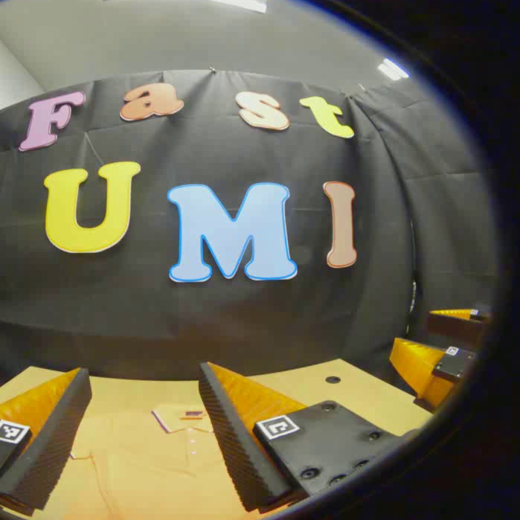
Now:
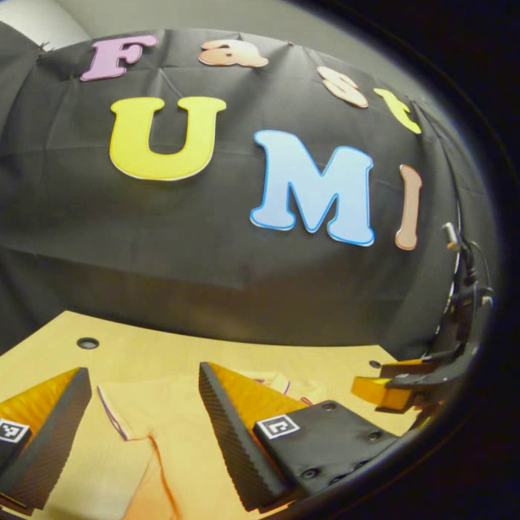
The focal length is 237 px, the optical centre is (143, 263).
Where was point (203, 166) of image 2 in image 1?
[122, 235]
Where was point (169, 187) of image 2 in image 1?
[98, 256]
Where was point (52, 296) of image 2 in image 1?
[17, 355]
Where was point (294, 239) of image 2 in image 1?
[213, 287]
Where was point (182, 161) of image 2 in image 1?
[105, 232]
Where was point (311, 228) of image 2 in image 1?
[228, 275]
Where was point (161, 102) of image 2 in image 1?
[84, 173]
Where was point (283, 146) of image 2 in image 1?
[195, 200]
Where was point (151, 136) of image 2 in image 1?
[78, 210]
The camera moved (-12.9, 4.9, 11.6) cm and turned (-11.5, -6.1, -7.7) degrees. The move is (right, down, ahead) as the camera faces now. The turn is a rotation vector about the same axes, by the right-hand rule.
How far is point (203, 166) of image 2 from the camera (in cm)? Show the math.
Match in image 1: (122, 235)
Lens distortion: too large to triangulate
Depth by eye: about 60.1 cm
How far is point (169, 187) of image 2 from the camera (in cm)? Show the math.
Match in image 1: (98, 256)
Lens distortion: too large to triangulate
Depth by eye: about 62.6 cm
